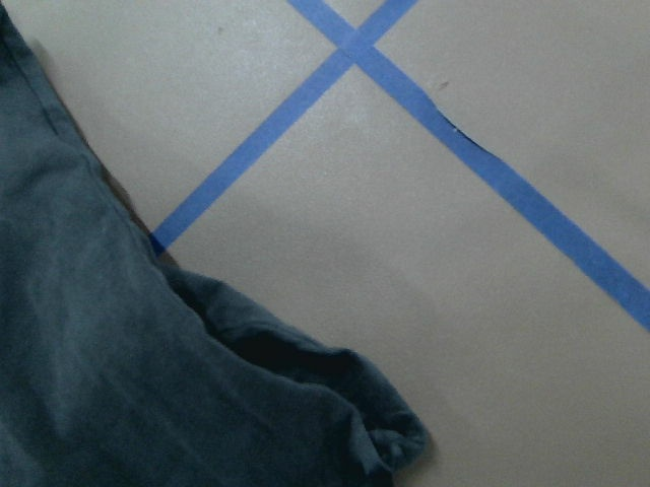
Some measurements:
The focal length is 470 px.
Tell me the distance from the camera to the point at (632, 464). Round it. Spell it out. Fourteen centimetres.
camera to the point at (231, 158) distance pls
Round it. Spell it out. Nineteen centimetres.
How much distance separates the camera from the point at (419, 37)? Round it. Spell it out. Eighteen centimetres.
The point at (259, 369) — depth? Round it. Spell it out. Sixteen centimetres.
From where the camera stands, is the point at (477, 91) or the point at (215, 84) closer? The point at (477, 91).
